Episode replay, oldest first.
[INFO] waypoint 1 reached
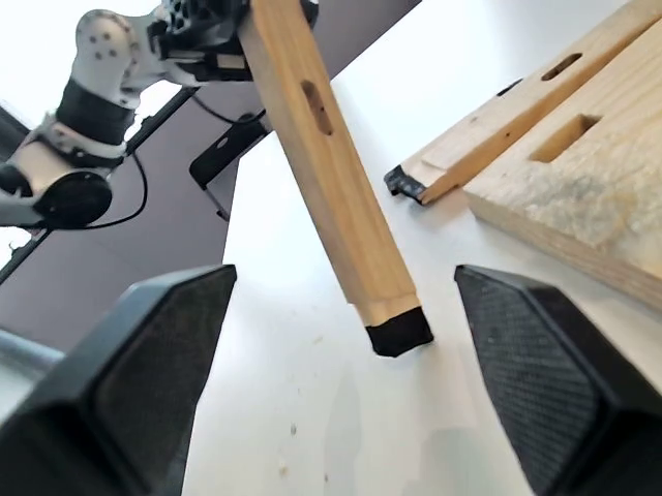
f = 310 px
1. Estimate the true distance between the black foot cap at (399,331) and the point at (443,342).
2.6 cm.
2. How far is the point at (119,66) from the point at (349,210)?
26.2 cm.
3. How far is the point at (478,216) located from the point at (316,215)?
10.9 cm.
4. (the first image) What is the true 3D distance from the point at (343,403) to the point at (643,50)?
26.6 cm.
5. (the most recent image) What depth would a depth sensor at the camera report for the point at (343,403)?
17.0 cm.
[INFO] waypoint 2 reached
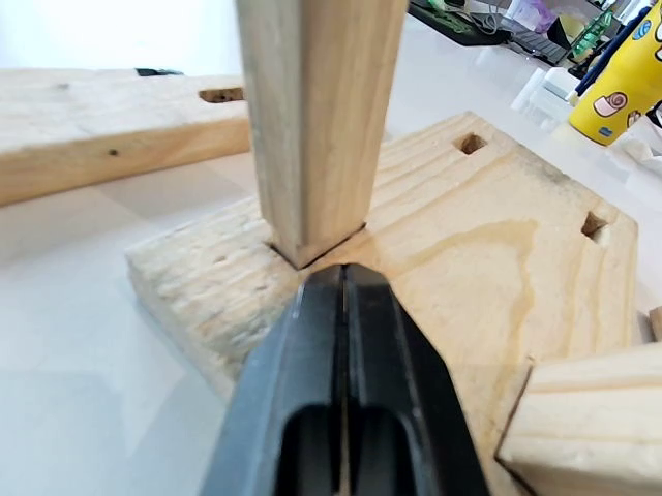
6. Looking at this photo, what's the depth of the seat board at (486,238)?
13.6 cm.
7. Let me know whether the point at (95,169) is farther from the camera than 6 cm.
Yes.
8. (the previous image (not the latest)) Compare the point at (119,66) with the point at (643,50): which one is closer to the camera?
The point at (643,50).
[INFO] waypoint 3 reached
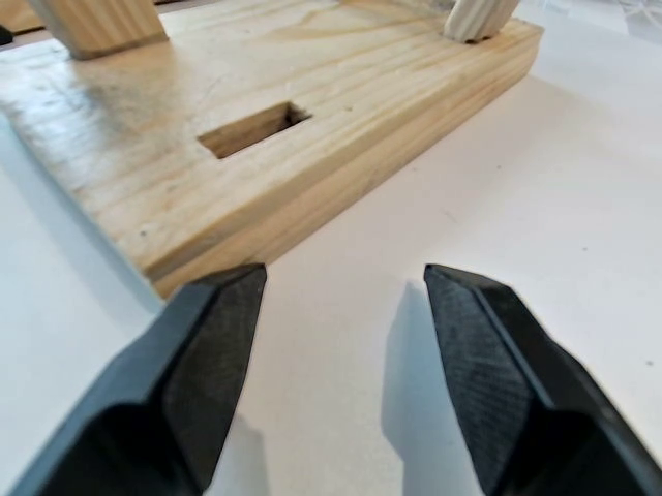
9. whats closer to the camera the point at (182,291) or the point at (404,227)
The point at (182,291).
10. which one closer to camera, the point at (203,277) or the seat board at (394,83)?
The point at (203,277).
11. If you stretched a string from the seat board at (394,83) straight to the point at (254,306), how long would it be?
11.3 cm.
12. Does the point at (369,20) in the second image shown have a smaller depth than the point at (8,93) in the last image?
Yes.
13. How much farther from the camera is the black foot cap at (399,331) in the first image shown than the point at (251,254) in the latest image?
5.4 cm.
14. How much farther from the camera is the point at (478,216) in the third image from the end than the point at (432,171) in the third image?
4.9 cm.
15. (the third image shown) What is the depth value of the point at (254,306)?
8.0 cm.
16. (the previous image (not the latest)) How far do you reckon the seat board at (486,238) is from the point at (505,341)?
4.8 cm.
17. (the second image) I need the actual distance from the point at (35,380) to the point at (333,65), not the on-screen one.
11.5 cm.
